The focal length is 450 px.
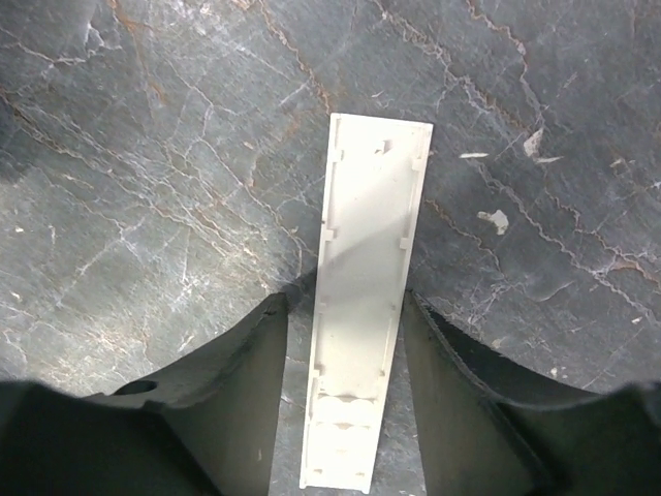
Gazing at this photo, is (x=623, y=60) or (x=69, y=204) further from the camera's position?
(x=69, y=204)

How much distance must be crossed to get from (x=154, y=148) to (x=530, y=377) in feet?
0.391

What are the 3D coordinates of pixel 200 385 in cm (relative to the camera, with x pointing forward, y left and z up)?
(7.4, 2.1, -2.3)

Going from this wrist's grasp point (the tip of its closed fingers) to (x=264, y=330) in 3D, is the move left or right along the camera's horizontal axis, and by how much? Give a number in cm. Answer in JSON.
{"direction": "left", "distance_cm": 2.0}

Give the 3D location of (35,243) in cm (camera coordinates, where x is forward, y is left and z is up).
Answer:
(15.2, 9.8, 0.2)

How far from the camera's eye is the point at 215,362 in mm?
88

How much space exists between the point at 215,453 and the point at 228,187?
8.9 cm

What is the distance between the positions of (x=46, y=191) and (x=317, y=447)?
0.134 m

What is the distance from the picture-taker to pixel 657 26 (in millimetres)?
115

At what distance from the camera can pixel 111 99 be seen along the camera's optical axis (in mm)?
132

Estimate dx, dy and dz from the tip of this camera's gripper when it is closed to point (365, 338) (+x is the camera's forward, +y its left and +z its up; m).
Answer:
(0.009, -0.008, -0.015)

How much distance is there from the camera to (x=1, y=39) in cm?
12.7

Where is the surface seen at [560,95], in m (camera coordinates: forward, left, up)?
(0.123, -0.065, 0.043)

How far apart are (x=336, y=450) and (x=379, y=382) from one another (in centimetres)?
3.7

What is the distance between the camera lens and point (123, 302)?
0.522ft

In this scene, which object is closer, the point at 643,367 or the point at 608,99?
the point at 608,99

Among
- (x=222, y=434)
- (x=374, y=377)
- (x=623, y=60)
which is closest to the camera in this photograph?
(x=222, y=434)

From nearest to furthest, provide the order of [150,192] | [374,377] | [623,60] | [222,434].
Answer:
1. [222,434]
2. [623,60]
3. [150,192]
4. [374,377]

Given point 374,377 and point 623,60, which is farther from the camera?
point 374,377

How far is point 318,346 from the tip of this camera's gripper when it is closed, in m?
0.023

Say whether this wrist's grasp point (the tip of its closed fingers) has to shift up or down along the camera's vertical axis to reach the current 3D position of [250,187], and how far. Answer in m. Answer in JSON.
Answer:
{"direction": "up", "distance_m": 0.036}

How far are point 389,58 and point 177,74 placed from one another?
6.0cm

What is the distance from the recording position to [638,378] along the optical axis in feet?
0.522

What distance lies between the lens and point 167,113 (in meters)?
0.132

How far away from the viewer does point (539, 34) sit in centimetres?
11.8

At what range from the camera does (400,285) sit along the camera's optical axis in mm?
150
